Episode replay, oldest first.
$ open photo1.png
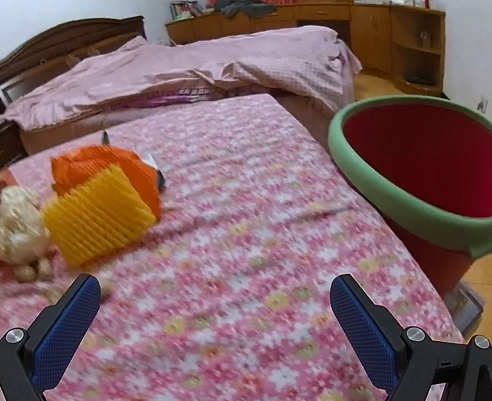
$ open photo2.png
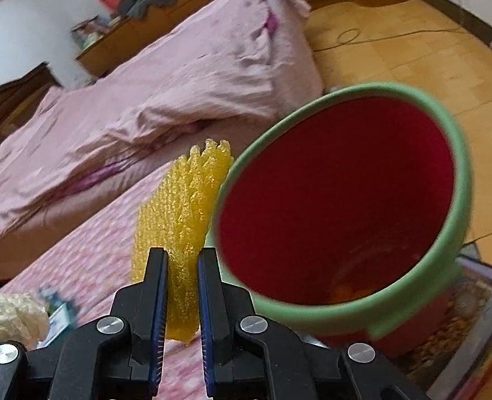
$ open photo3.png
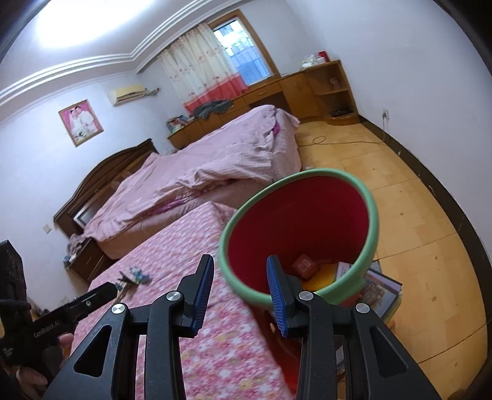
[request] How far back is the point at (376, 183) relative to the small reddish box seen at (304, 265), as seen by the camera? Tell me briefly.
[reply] The gap is 578 millimetres.
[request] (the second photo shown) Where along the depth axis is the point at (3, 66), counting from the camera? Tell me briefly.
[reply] It's roughly 2255 millimetres from the lens.
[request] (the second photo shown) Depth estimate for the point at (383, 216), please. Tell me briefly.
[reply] I'd estimate 424 millimetres.
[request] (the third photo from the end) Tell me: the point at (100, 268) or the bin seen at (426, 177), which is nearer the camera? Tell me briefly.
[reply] The point at (100, 268) is closer.
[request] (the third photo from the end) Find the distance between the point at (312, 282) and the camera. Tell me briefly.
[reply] I'd say 155 millimetres.
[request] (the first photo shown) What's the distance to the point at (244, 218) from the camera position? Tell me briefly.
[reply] Approximately 208 millimetres.
